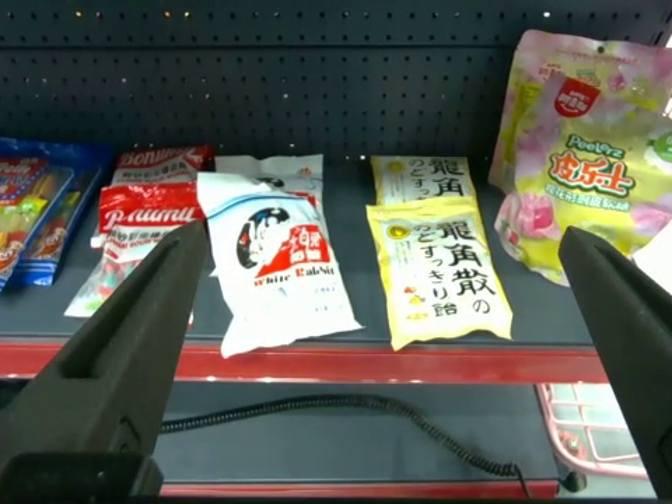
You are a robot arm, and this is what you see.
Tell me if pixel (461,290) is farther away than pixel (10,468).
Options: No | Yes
Yes
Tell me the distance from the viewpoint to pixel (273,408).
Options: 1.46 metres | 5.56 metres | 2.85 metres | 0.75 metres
0.75 metres
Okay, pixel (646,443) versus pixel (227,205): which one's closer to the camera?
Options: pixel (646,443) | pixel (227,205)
pixel (646,443)
